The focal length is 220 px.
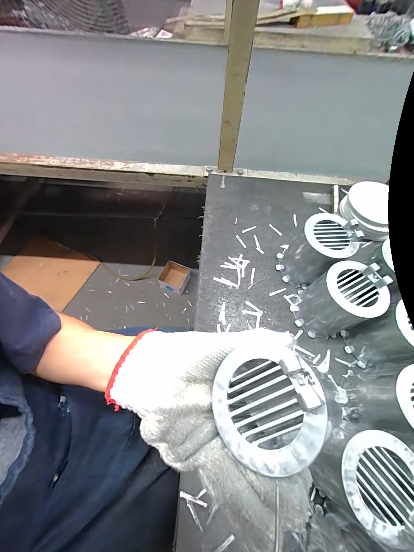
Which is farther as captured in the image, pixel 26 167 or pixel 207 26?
pixel 207 26

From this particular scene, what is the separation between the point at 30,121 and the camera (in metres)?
1.00

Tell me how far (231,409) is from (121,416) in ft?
0.94

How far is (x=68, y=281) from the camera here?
1.27 m

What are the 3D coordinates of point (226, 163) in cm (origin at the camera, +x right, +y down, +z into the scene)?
(4.9, -28.4, 54.8)

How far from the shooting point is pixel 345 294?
30.9 centimetres

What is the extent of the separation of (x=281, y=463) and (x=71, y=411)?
31.0 centimetres

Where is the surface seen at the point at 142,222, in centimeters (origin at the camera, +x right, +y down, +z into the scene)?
(-37.9, -31.2, 128.1)

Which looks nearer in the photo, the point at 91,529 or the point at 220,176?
the point at 91,529

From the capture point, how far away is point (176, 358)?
0.19m

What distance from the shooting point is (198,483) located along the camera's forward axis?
0.976 feet

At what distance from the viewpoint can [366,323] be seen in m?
0.34

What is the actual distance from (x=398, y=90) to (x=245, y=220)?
967 mm

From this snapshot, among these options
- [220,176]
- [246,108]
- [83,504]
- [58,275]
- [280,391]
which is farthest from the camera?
[58,275]

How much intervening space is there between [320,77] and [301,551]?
4.318ft

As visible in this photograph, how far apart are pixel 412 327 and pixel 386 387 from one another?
0.09 metres

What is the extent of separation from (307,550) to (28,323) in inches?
17.16

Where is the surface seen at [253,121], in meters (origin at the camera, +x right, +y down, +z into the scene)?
(0.207, -0.681, 0.962)

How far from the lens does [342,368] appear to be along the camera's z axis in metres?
0.36

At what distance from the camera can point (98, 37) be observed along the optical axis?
974mm

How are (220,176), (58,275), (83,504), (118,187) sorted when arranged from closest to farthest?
(83,504) < (220,176) < (58,275) < (118,187)

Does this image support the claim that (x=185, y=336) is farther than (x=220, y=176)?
No

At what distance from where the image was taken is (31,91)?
0.94 metres
